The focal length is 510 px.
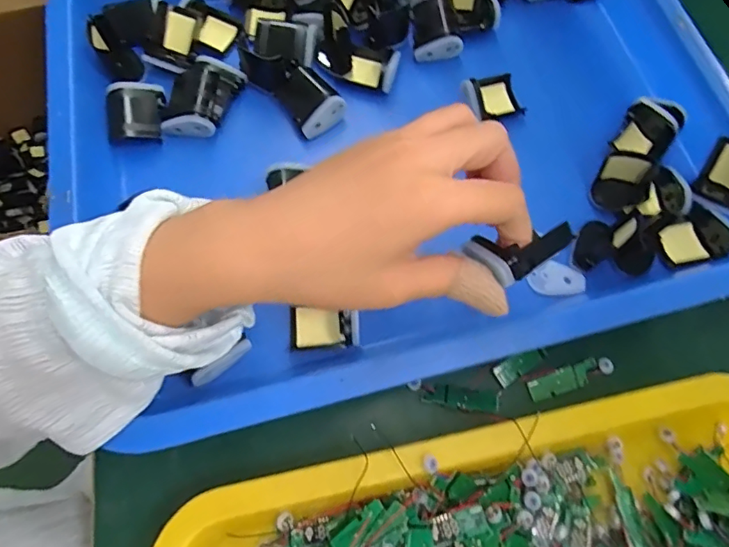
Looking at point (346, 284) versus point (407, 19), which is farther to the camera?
point (407, 19)

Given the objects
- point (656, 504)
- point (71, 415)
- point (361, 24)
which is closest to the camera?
point (71, 415)

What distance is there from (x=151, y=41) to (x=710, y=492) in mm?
441

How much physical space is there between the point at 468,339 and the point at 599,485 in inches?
4.19

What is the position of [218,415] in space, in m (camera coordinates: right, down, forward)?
(-0.070, 0.068, 0.258)

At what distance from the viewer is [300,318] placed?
30.3 cm

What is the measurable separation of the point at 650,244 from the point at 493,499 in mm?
183

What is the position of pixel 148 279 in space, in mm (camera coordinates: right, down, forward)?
(-82, 1, 199)

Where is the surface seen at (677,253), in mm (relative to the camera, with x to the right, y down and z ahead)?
(200, -13, 314)

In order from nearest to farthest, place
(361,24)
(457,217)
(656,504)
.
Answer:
(457,217) → (656,504) → (361,24)

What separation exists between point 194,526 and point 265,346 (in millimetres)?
93

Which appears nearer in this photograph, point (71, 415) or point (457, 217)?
point (457, 217)

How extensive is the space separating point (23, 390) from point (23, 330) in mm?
28

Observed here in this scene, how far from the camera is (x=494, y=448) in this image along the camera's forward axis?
261mm

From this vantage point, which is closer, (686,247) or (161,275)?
(161,275)

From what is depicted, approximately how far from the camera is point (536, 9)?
389 millimetres

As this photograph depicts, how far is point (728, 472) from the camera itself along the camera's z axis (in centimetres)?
28.0

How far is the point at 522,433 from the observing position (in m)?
0.262

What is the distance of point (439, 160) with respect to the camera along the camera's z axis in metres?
0.192

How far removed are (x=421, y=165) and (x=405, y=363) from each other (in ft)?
0.381

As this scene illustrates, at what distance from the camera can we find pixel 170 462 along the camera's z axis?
11.41 inches

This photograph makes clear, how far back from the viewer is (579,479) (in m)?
0.274

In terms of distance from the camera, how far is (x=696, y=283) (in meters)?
0.277
